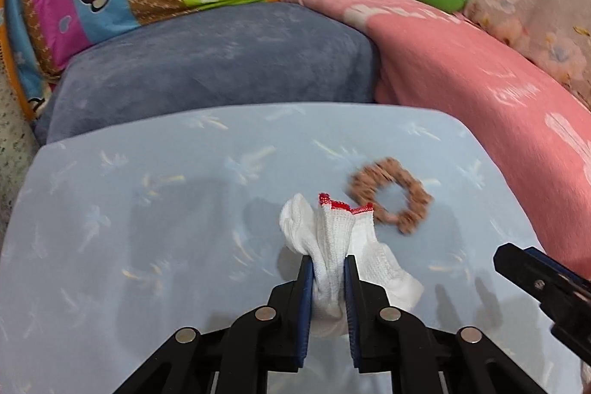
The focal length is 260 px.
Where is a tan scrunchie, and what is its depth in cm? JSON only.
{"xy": [388, 170], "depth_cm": 24.2}
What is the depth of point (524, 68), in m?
0.552
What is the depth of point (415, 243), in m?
0.217
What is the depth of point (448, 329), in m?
0.175
